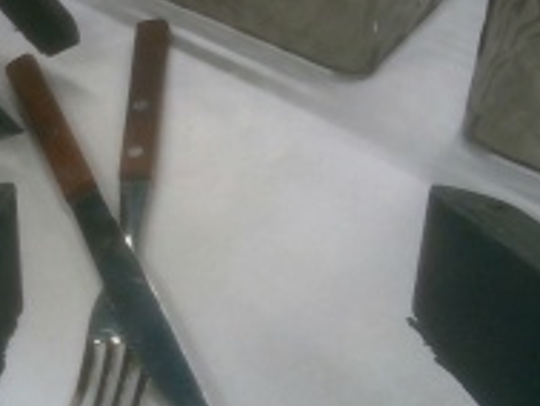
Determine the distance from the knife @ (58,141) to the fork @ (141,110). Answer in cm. 3.7 cm
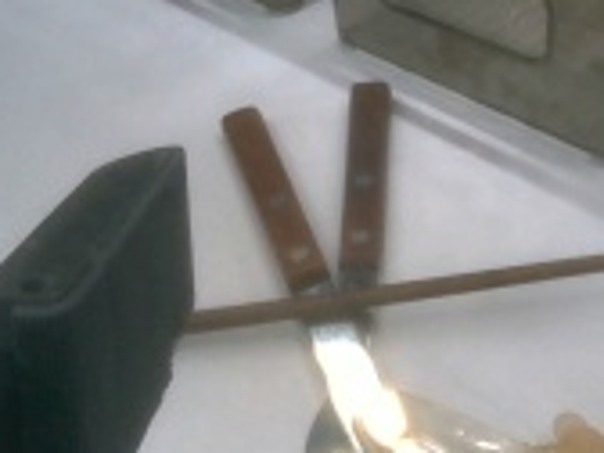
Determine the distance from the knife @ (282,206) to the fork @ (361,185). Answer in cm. 2.8 cm
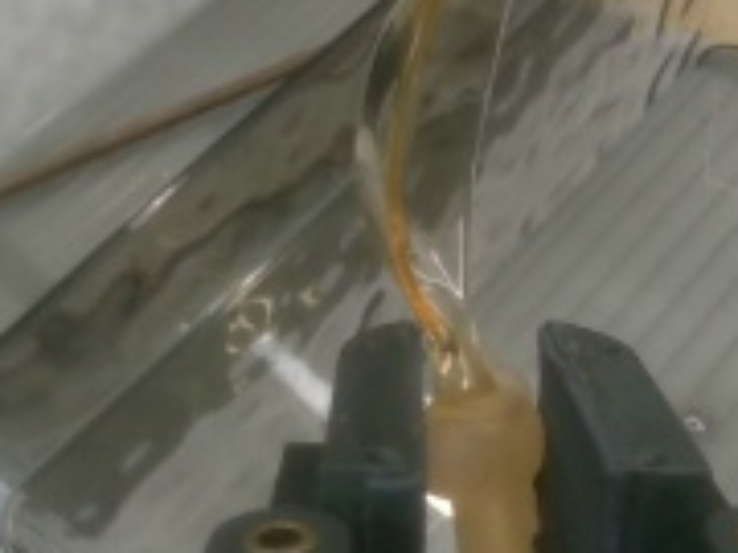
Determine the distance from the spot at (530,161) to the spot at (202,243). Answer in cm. 9.7 cm
